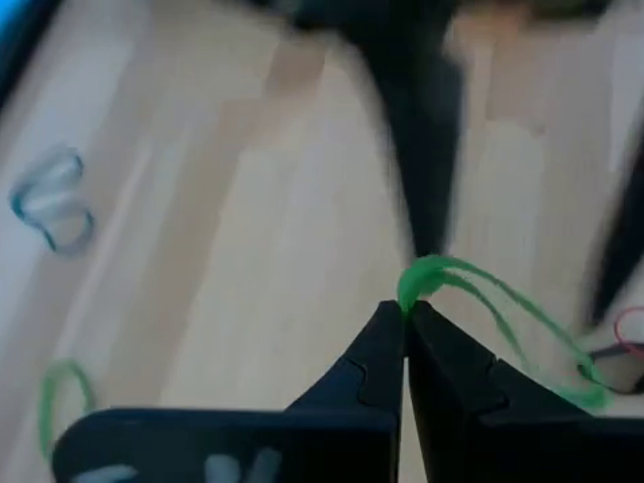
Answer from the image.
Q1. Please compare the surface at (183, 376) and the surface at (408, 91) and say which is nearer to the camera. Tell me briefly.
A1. It looks like the surface at (408, 91) is nearer.

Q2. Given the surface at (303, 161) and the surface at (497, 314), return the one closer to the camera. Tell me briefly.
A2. It's the surface at (497, 314).

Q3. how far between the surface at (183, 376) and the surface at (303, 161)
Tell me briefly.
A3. I get 18.3 cm.

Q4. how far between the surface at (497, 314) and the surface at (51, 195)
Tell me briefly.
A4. Best guess: 36.9 cm.

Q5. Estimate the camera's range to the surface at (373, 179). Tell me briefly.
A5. The depth is 33.5 cm.

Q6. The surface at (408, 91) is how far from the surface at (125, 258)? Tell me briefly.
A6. Straight line: 30.1 cm.

